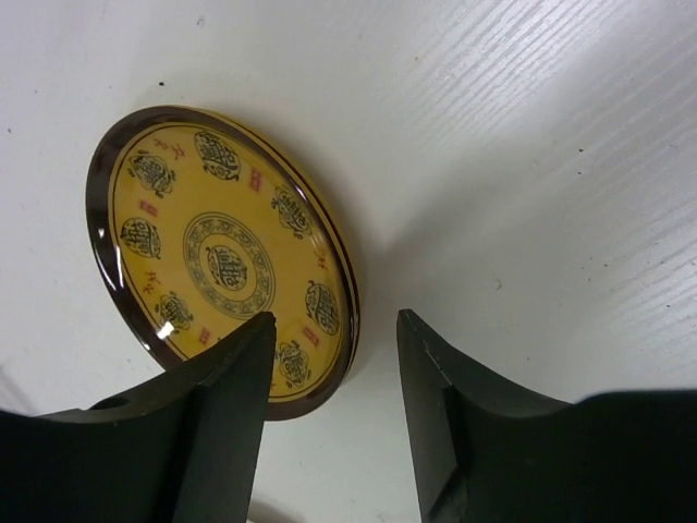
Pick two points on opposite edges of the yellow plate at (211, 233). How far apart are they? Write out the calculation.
True size ≈ 14.7 cm
Edges: (147, 109), (300, 415)
Apparent size = √((300 - 147)² + (415 - 109)²) = 342 px
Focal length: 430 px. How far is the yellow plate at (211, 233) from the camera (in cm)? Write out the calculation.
Distance from the camera = focal length · true size / apparent size = 430 · 14.7 / 342 = 18.5 cm
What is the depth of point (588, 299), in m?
0.14
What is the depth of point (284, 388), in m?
0.21
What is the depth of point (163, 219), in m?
0.21
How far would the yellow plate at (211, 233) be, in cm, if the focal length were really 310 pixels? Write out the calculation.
Distance from the camera = focal length · true size / apparent size = 310 · 14.7 / 342 = 13.3 cm
